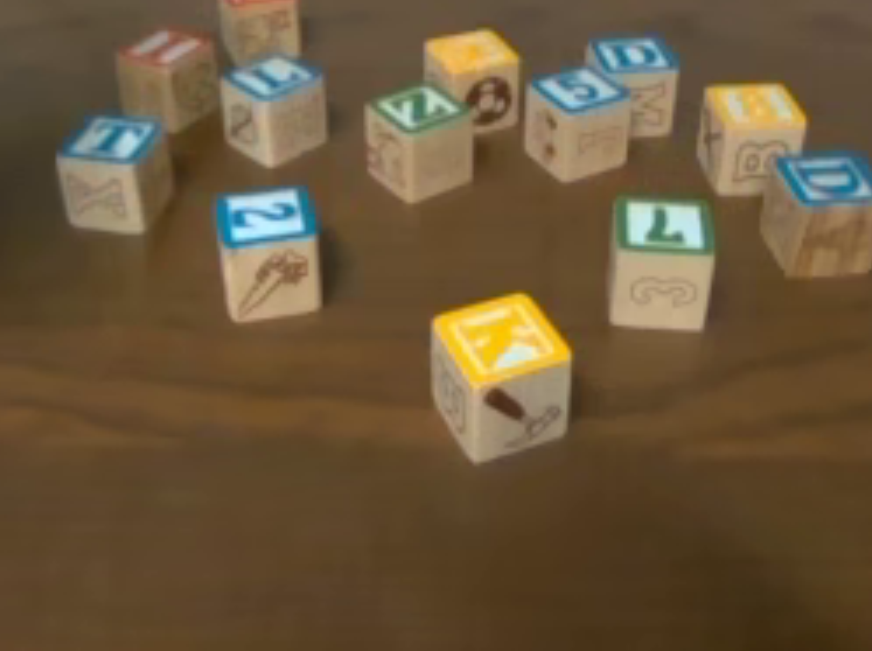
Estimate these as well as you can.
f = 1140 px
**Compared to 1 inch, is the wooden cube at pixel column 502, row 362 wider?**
yes

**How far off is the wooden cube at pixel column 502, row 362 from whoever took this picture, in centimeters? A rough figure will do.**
That's 30 centimeters.

